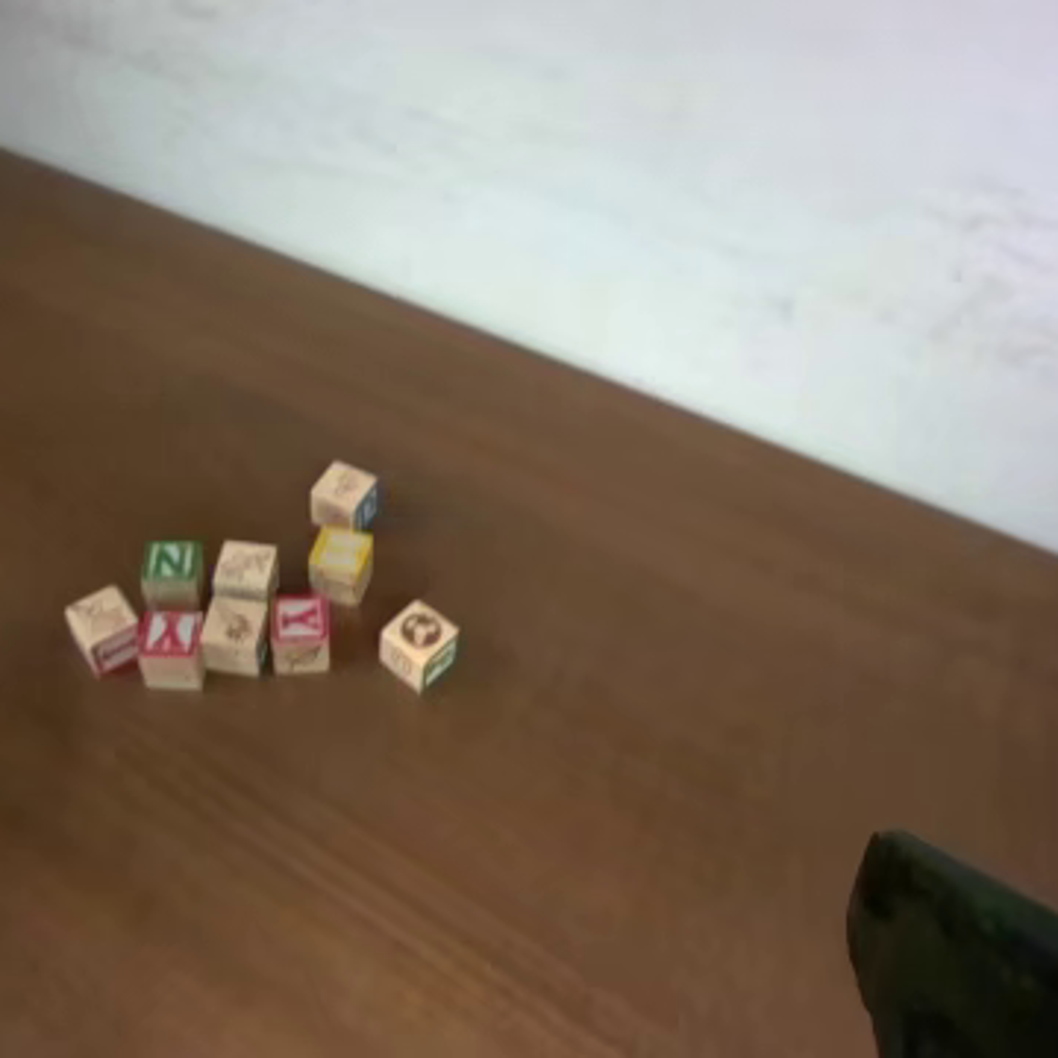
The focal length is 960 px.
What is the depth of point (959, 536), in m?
0.62
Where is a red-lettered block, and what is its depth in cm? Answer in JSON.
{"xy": [301, 612], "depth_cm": 51.8}
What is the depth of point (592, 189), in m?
0.62
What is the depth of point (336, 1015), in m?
0.41
